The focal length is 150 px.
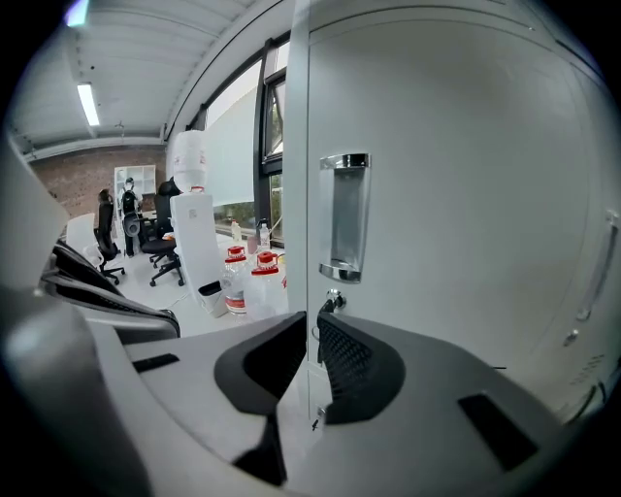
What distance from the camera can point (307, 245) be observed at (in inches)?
5.62

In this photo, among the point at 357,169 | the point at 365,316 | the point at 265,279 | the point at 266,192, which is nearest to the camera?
the point at 357,169

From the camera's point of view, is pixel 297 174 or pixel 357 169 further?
pixel 297 174

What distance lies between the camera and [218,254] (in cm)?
101.7

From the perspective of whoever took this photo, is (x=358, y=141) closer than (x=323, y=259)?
Yes

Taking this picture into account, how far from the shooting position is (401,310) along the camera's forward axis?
0.348 ft

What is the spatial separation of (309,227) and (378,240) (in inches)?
2.48

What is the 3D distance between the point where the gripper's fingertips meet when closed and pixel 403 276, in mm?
81

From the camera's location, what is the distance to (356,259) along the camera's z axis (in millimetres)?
119

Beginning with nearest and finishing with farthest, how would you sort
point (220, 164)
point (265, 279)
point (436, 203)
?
point (436, 203) → point (265, 279) → point (220, 164)

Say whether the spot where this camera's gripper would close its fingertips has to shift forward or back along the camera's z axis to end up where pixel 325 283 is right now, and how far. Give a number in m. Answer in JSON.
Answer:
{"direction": "forward", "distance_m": 0.035}

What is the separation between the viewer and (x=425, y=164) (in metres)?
0.076

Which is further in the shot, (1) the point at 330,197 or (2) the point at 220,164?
(2) the point at 220,164

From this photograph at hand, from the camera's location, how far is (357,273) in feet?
0.396

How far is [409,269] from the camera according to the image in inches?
3.82

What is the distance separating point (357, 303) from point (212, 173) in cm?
228.9

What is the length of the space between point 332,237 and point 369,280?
0.048 meters

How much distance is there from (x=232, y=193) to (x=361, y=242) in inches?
67.90

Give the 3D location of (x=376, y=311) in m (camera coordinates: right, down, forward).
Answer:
(0.057, 0.061, 0.118)

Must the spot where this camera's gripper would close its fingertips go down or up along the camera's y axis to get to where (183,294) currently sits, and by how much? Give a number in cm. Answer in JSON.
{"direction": "down", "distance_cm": 40.5}

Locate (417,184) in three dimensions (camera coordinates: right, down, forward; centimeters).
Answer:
(7.0, -3.9, 8.2)

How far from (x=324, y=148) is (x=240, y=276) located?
0.759 meters

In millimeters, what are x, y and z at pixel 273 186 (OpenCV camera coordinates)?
(-336, -473, 1159)

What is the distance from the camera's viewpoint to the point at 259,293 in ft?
1.838

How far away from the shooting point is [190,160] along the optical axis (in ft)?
2.505

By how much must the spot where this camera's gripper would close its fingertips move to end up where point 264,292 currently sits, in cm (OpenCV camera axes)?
(-18.9, 14.5, 44.8)

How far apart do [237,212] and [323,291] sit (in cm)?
165.0
